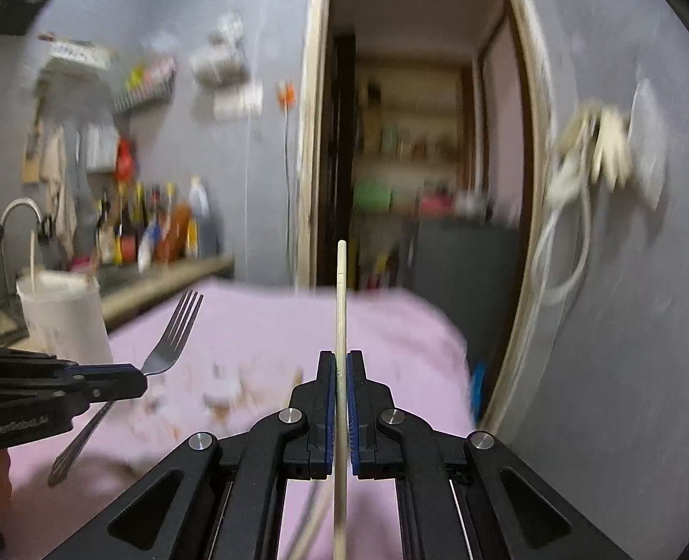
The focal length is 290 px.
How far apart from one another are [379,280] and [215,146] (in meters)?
1.325

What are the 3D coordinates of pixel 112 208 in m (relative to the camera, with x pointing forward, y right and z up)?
(0.714, -0.776, 0.246)

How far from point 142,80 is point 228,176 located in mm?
567

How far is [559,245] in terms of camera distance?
0.687 meters

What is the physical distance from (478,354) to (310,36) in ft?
4.660

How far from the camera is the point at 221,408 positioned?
0.242 meters

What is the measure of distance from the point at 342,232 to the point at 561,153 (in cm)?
123.7

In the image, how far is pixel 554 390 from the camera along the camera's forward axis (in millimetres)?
687

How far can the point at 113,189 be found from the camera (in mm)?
749

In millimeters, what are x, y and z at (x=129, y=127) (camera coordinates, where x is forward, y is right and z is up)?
(797, -853, 620)

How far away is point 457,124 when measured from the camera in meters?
1.791

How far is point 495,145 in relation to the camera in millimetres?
1442

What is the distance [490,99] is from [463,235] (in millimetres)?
1106

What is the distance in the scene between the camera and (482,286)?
1137mm

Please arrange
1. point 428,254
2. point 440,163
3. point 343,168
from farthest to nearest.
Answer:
point 440,163, point 343,168, point 428,254

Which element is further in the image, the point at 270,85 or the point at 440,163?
the point at 440,163

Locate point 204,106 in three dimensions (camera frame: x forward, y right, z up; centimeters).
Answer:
(74.5, -45.5, 57.3)

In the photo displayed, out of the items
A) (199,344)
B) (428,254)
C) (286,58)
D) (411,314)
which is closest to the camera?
(199,344)

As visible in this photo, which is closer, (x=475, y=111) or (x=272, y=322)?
(x=272, y=322)

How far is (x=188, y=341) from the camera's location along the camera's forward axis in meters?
0.355

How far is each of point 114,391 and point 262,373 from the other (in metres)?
0.200

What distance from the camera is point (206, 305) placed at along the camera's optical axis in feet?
1.532

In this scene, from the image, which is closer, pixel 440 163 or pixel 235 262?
pixel 235 262
